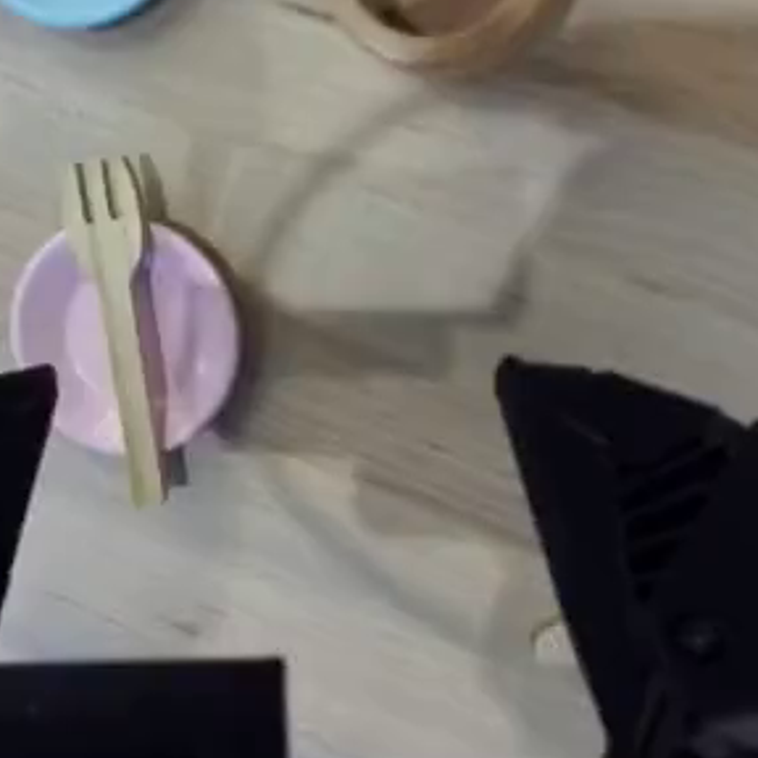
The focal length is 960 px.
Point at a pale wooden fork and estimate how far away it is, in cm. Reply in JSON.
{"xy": [106, 227], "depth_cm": 30.1}
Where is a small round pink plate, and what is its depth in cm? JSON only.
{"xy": [53, 311], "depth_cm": 32.4}
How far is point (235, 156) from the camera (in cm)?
30.6
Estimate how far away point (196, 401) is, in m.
0.313
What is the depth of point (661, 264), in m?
0.281
